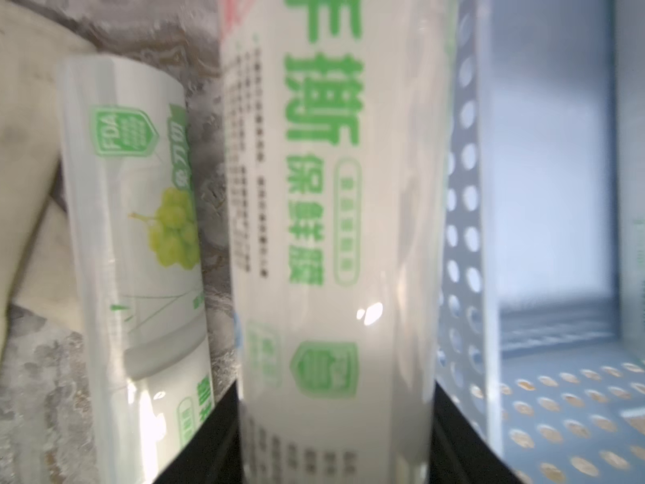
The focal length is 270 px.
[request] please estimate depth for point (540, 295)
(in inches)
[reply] 7.1 in
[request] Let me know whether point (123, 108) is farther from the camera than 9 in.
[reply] no
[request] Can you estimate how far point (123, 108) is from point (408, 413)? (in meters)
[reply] 0.133 m
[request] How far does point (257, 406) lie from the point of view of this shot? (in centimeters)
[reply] 7.2 cm
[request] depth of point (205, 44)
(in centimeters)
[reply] 15.0 cm
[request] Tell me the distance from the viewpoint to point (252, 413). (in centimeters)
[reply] 7.4 cm
